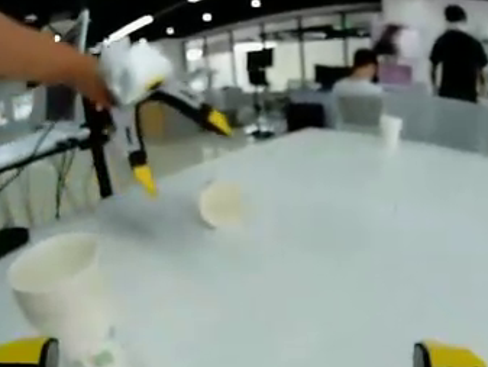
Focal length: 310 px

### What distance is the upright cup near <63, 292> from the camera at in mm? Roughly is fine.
approximately 151 millimetres

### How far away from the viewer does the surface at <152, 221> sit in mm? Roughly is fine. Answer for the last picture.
approximately 484 millimetres

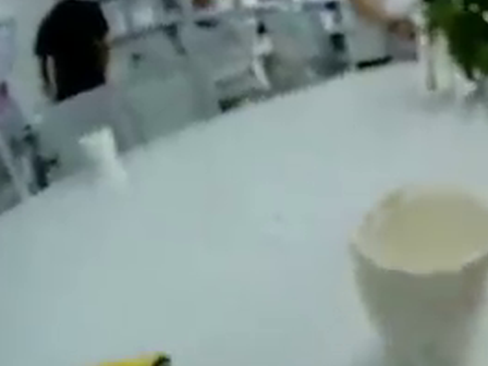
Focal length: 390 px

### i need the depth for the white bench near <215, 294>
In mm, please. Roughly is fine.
approximately 350 millimetres

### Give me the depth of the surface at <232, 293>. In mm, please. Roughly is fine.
approximately 345 millimetres

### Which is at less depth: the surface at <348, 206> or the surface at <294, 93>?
the surface at <348, 206>

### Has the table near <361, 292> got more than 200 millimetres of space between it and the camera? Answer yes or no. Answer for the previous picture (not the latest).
yes

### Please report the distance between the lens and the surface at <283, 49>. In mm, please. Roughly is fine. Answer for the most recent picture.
approximately 2664 millimetres

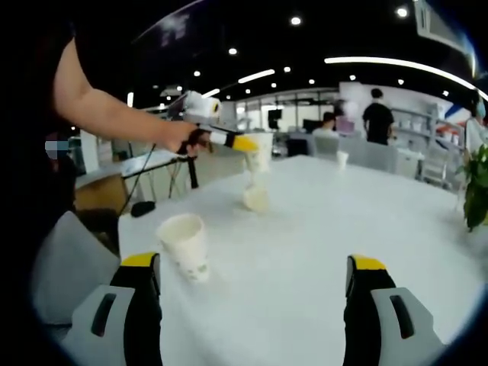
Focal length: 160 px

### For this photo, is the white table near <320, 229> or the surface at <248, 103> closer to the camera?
the white table near <320, 229>

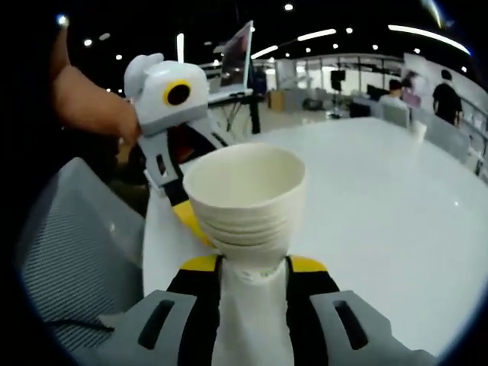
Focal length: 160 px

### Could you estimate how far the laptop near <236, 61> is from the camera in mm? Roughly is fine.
approximately 426 millimetres

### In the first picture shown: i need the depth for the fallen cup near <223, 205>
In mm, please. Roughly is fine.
approximately 453 millimetres

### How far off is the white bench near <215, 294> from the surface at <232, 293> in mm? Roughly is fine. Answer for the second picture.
approximately 16 millimetres

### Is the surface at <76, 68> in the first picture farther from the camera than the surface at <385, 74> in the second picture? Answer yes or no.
no

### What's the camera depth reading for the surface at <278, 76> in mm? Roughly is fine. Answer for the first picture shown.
approximately 5782 millimetres

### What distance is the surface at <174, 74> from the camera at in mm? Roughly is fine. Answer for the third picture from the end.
approximately 991 millimetres

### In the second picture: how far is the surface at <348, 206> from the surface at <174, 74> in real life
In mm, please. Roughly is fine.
approximately 707 millimetres

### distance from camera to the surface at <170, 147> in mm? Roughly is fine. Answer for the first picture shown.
approximately 4897 millimetres

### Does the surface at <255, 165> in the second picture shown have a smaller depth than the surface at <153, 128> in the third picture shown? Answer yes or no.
no

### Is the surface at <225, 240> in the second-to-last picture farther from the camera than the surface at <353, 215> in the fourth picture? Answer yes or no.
yes

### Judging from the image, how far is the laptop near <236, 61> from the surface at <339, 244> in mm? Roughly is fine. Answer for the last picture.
approximately 577 millimetres

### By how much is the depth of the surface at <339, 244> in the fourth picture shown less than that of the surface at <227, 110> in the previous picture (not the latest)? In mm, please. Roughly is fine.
5315 millimetres

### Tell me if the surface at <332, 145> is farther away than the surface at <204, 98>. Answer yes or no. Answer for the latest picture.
yes

